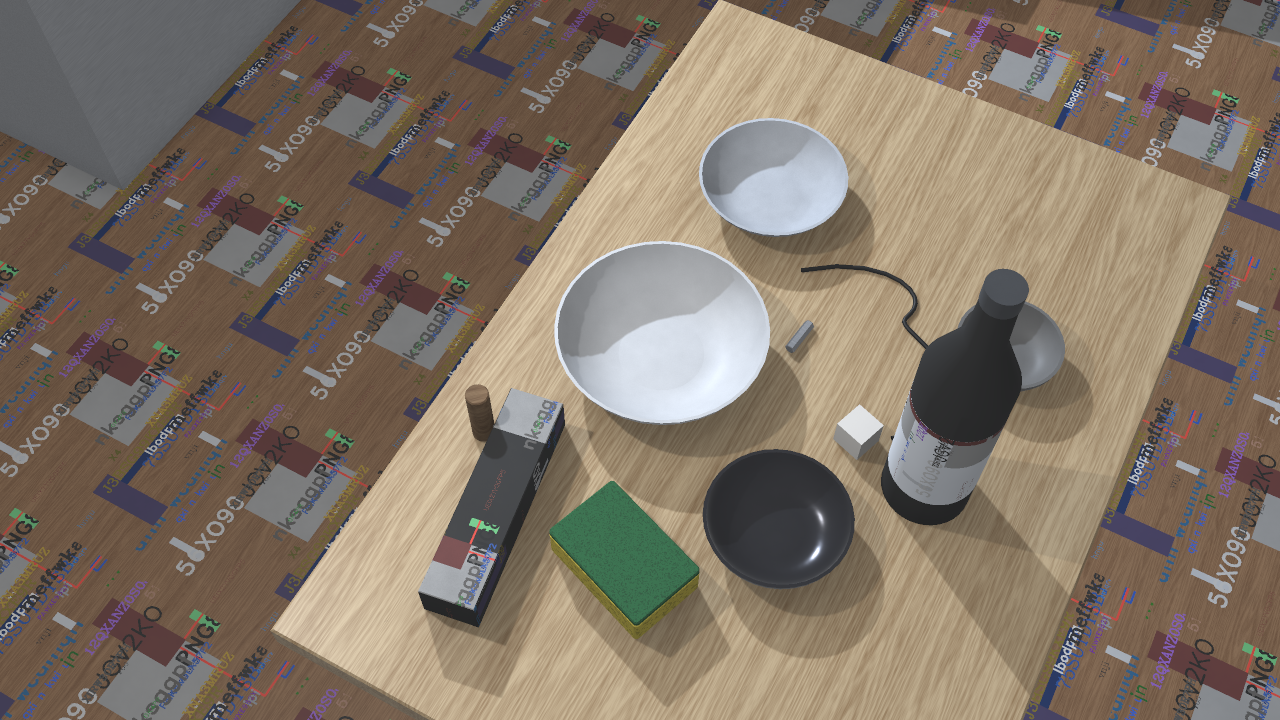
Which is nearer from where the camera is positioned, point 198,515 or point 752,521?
point 752,521

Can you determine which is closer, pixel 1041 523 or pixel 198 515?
pixel 1041 523

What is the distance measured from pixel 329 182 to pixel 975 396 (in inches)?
64.22

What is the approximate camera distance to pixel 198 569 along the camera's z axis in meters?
2.010

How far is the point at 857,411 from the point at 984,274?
0.215m

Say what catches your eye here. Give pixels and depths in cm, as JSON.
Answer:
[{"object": "cylinder", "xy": [479, 411], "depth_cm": 115.3}, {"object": "bowl", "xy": [778, 519], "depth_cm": 115.8}]

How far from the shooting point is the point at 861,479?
1.183m

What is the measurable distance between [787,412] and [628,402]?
141mm

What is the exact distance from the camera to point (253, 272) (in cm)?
228.4

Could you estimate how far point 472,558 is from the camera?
3.612 ft

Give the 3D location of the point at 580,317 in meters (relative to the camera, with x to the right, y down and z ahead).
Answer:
(-0.054, -0.038, 1.241)

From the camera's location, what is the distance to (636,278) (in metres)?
1.267

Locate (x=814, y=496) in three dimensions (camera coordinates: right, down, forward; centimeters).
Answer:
(14.8, 11.5, 116.3)

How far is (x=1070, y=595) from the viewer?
1.129m

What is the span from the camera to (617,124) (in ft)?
8.050

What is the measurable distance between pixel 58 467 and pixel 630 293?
122.8 cm

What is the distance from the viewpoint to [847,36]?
2.567m
